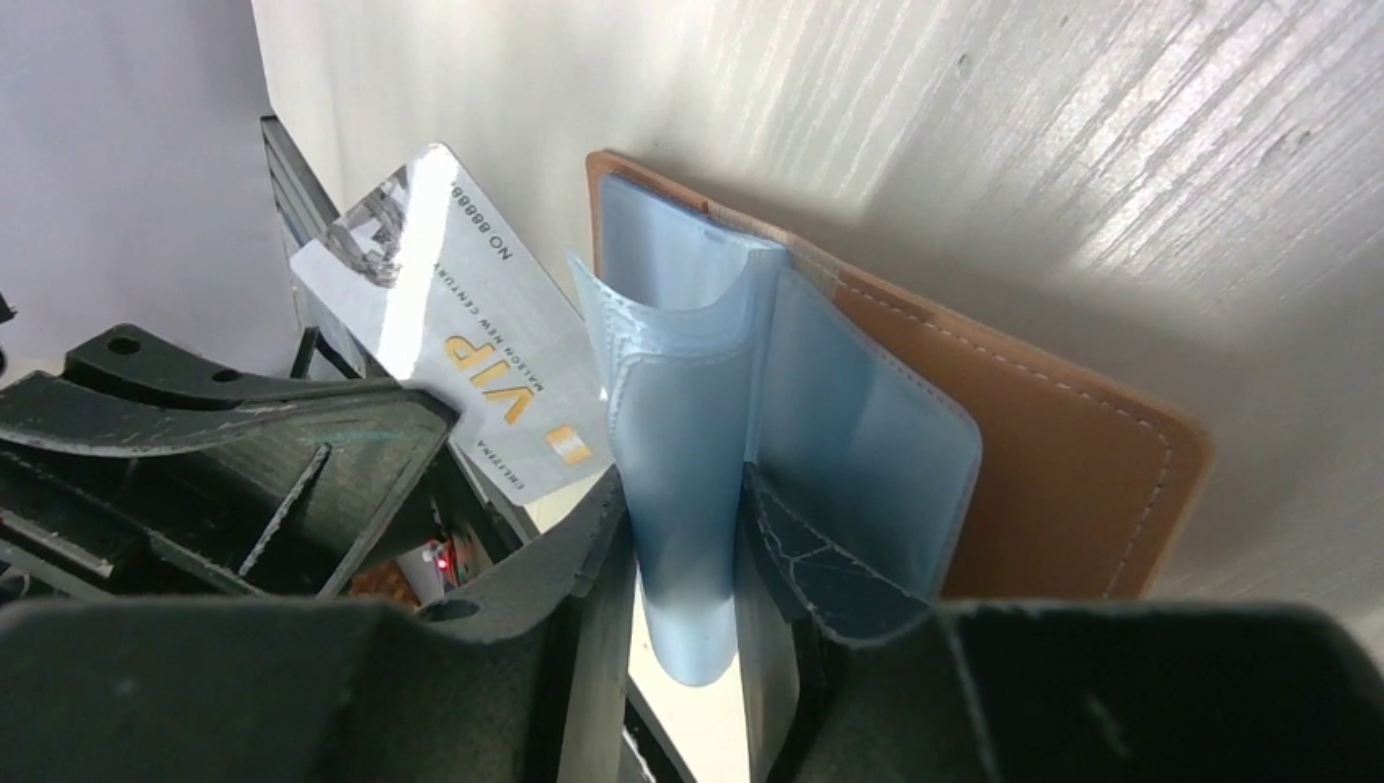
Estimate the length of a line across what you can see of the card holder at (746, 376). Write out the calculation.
Physical span ~ 5.7 cm
Edge pixels: (611, 439), (916, 373)
Span in the image = sqrt((916 - 611)**2 + (439 - 373)**2) = 312 px
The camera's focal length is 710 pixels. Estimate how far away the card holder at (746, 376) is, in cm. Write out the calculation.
Depth = focal length * physical span / span in the image = 710 * 5.7 / 312 = 13.0 cm
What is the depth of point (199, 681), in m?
0.032
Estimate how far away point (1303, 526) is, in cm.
9.1
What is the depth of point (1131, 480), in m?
0.104
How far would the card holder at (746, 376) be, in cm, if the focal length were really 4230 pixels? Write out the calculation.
Depth = focal length * physical span / span in the image = 4230 * 5.7 / 312 = 77.3 cm
